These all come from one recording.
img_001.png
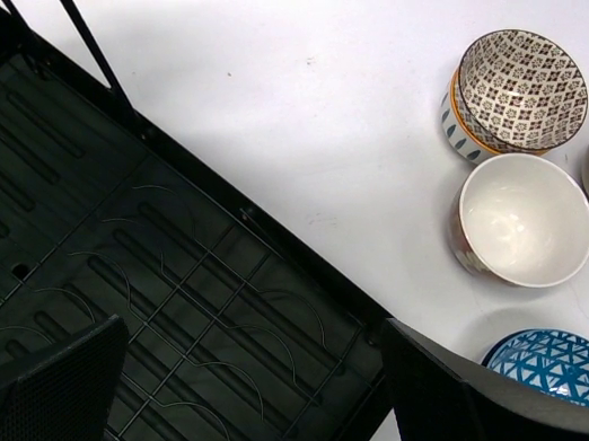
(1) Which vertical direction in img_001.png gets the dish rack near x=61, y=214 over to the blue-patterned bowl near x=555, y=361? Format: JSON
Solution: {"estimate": "down"}
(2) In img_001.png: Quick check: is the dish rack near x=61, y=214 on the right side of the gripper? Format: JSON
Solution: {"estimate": false}
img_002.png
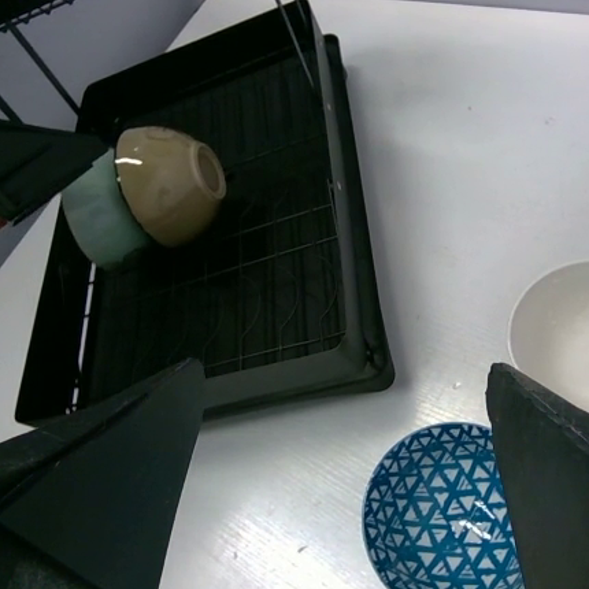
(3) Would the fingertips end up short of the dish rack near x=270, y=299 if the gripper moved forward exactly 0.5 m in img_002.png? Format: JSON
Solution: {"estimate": false}
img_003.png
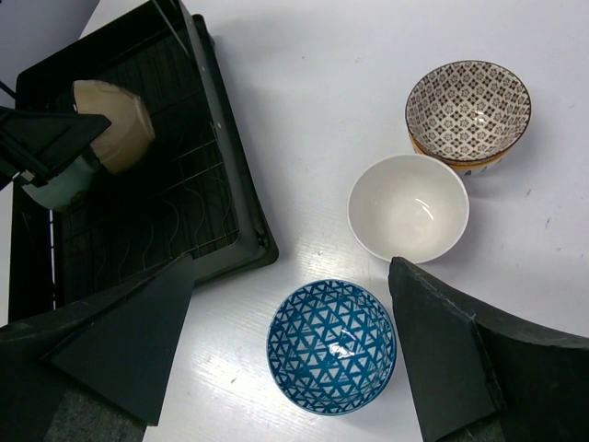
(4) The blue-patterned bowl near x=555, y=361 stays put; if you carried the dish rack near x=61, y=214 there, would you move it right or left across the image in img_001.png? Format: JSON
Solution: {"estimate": "right"}
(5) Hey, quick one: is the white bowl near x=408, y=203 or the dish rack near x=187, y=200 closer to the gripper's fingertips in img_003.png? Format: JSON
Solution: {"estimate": "white bowl"}
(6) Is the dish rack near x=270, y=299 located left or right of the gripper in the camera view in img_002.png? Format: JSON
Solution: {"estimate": "left"}
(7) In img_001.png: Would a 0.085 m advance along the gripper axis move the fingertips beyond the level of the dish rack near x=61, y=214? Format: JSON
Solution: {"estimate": false}
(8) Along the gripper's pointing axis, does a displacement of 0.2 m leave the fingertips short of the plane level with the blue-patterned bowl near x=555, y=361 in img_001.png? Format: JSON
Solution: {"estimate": false}
